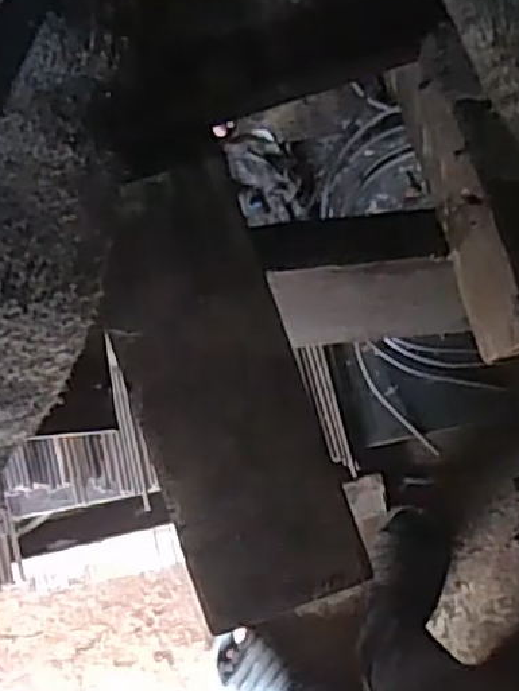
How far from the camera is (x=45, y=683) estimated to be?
117.3 cm

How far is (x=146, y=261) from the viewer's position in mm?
241

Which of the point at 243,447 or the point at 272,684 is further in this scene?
the point at 272,684

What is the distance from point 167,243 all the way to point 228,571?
0.313 feet

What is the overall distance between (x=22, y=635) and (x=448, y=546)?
63.5 cm

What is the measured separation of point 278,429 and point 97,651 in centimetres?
106.5

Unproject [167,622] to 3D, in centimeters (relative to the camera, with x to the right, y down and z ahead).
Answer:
(-13.4, 40.6, 118.7)

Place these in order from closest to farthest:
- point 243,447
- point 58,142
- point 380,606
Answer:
point 58,142
point 243,447
point 380,606

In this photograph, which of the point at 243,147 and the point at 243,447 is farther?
the point at 243,147

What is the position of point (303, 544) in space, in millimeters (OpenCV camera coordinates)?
(12, 56, 230)

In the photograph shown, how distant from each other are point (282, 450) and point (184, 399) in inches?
1.24

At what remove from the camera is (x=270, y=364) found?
0.241 m

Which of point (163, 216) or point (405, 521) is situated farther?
point (405, 521)

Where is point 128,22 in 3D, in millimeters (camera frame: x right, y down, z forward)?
(-35, -87, 230)

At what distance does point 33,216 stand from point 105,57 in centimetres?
3.6

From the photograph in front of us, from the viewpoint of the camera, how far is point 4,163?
0.168m

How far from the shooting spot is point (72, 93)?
169mm

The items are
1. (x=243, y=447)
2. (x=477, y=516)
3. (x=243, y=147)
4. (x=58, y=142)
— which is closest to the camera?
(x=58, y=142)

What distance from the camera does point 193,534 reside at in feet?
0.754

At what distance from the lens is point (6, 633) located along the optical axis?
1.171 meters

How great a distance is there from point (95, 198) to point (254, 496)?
99 mm

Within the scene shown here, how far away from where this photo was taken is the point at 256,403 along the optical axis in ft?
0.778

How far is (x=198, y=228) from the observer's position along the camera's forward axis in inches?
9.53
